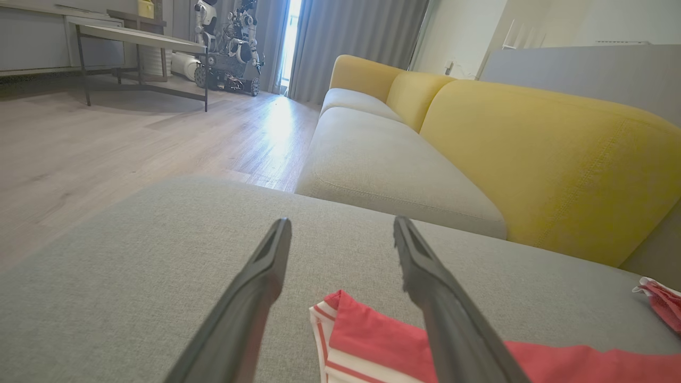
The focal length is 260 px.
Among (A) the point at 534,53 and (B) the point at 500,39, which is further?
(B) the point at 500,39

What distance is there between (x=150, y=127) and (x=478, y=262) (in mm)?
1810

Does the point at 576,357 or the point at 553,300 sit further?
the point at 553,300

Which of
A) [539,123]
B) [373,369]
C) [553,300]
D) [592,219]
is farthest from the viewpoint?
[539,123]

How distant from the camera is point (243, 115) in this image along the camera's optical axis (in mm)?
2185

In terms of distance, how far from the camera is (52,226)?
0.71 meters

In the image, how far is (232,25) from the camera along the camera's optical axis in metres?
2.85

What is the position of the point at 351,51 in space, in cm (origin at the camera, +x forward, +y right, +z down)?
(332.7, 13.7, -196.1)

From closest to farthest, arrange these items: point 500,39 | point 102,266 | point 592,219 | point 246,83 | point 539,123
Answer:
point 102,266 → point 592,219 → point 539,123 → point 500,39 → point 246,83

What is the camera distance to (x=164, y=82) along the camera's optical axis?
2.60 m

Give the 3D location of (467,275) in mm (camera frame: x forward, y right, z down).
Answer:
(337, 166, 95)

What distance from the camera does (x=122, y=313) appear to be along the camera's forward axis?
0.666 ft

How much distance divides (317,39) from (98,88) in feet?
7.80

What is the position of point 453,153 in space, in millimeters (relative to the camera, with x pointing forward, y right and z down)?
(1138, 492, -216)

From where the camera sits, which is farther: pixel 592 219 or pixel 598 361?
pixel 592 219

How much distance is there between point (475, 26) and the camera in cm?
180.4

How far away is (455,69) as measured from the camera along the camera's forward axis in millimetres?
1996

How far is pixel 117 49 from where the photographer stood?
6.339 ft

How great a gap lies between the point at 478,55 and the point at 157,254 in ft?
6.89

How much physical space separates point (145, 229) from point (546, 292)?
0.52 m

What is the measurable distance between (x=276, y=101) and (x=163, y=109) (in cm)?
140.8

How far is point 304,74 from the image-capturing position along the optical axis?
134.89 inches

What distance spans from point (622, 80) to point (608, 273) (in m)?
0.74
